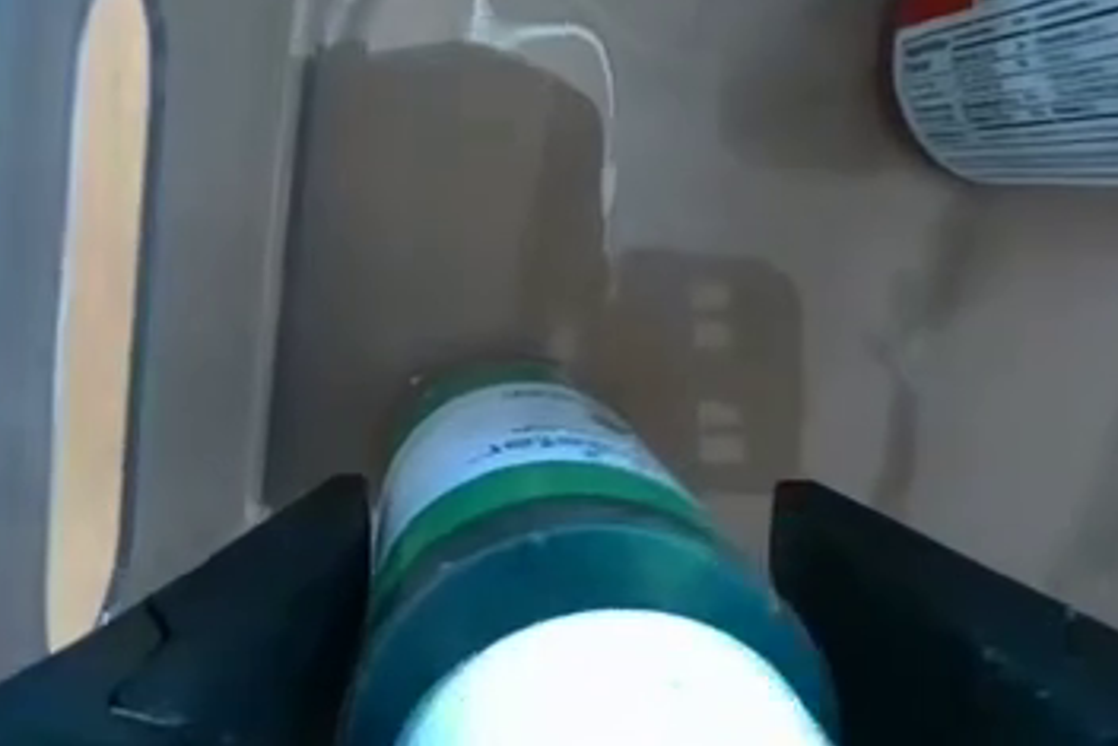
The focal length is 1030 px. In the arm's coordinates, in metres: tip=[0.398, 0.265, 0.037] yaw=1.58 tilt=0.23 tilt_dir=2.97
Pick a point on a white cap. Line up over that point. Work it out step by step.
White cap: pixel (636, 741)
Going straight down, the gripper lands at: (568, 522)
Gap right in the picture ≈ -0.005 m (measured parallel to the ground, though from here the point appears right of the landing spot)
Gap up in the picture ≈ 0.007 m (measured parallel to the ground, though from here the point appears below the landing spot)
Picture right, in the arm's axes = (cos(yaw), sin(yaw)) = (cos(1.58), sin(1.58)) = (-0.009, 1.000)
Picture up, in the arm's axes = (-sin(yaw), cos(yaw)) = (-1.000, -0.009)
Move = gap right × picture right + gap up × picture up = -0.005 × (-0.009, 1.000) + 0.007 × (-1.000, -0.009) = (-0.007, -0.005) m
Goal = tip + move = (0.398, 0.265) + (-0.007, -0.005) = (0.391, 0.260) m
Length of the move = √((-0.007)² + (-0.005)²) = 0.009 m
Lined up to begin with (within 0.02 m)? 0.009 < 0.02, so yes
